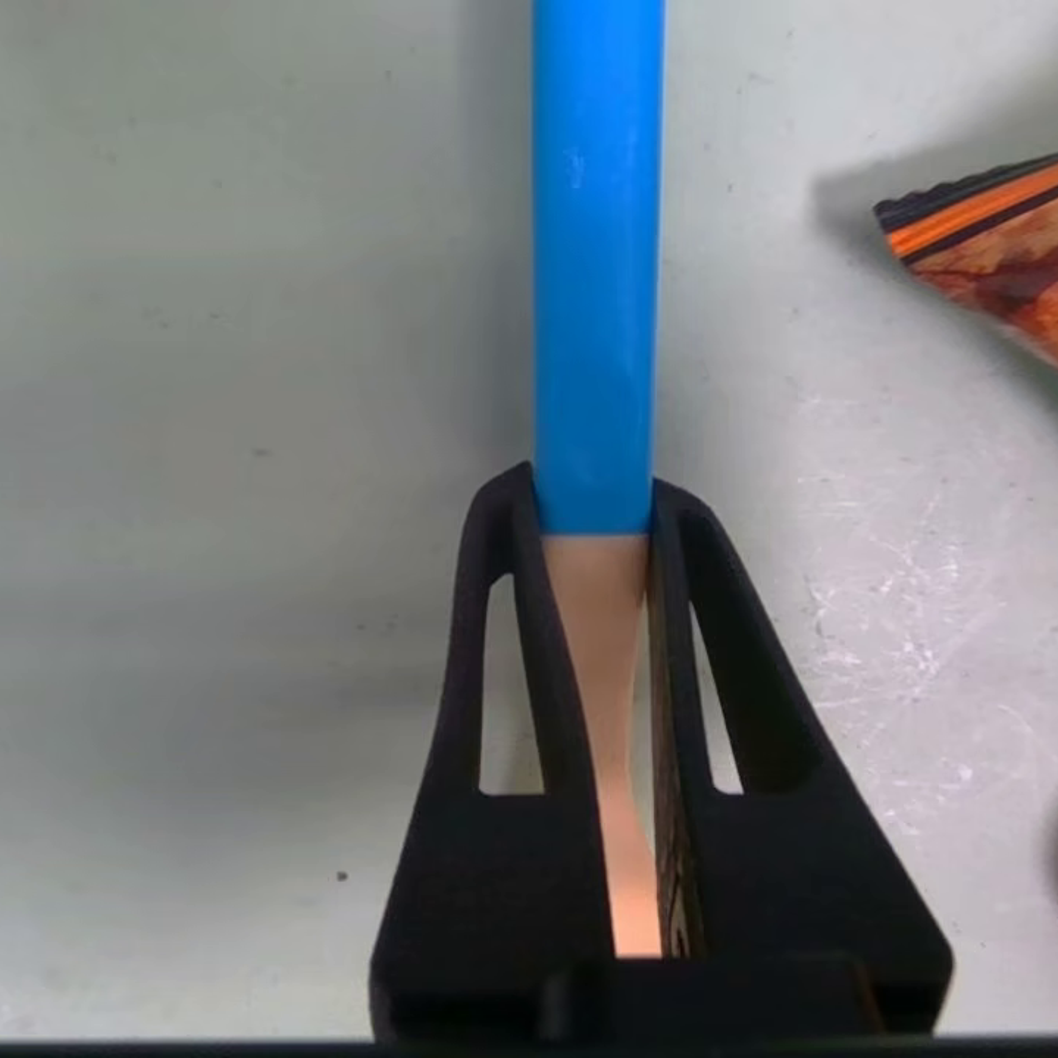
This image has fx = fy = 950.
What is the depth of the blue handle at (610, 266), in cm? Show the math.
True span ~ 1.6 cm
Endpoints: (535, 266), (655, 267)
Apparent span = sqrt((655 - 535)**2 + (267 - 266)**2) = 120 px
Distance from the camera = focal length * true span / apparent span = 950 * 1.6 / 120 = 12.7 cm
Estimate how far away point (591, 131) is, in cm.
11.9
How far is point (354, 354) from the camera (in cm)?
12.5
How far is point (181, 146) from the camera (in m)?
0.119
